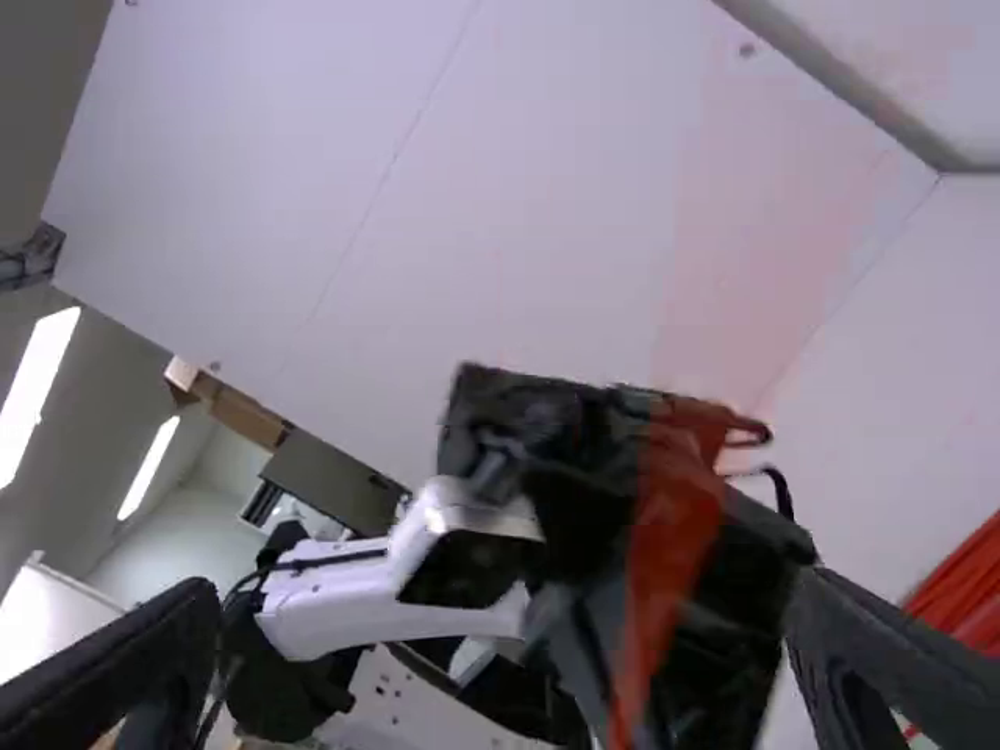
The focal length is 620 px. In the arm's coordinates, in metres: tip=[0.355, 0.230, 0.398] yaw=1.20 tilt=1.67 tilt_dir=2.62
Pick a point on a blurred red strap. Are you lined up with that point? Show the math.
Blurred red strap: pixel (672, 517)
Where the gripper would land if lowered straight down: right of the image
Gap right in the image ≈ -0.002 m
Gap up in the image ≈ 0.099 m
Image right, in the arm's axes = (cos(yaw), sin(yaw)) = (cos(1.20), sin(1.20)) = (0.362, 0.932)
Image up, in the arm's axes = (-sin(yaw), cos(yaw)) = (-0.932, 0.362)
Move = gap right · image right + gap up · image up = -0.002 · (0.362, 0.932) + 0.099 · (-0.932, 0.362) = (-0.093, 0.034) m
Target = tip + move = (0.355, 0.230) + (-0.093, 0.034) = (0.262, 0.264) m
Length of the move = √((-0.093)² + 0.034²) = 0.099 m
Lined up (within 0.02 m)? 0.099 ≥ 0.02, so no
